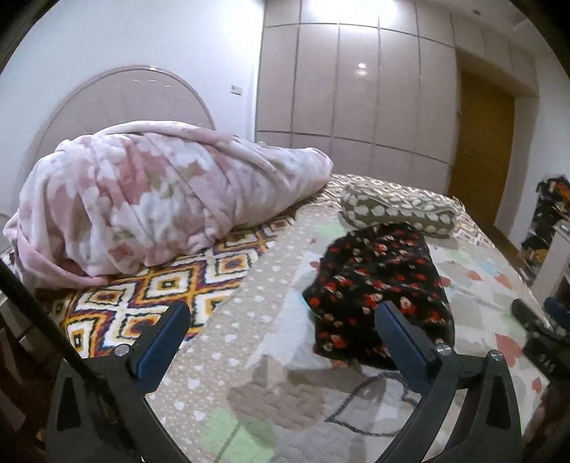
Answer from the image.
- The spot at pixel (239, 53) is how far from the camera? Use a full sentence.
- The spot at pixel (239, 53) sits 1559 mm from the camera.
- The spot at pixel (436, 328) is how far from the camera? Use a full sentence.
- The spot at pixel (436, 328) sits 221 mm from the camera.
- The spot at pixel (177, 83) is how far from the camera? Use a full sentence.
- The spot at pixel (177, 83) sits 1074 mm from the camera.
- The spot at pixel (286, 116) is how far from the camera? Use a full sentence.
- The spot at pixel (286, 116) sits 2196 mm from the camera.
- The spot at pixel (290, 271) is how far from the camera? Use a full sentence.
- The spot at pixel (290, 271) sits 443 mm from the camera.
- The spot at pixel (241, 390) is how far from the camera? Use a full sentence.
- The spot at pixel (241, 390) sits 215 mm from the camera.
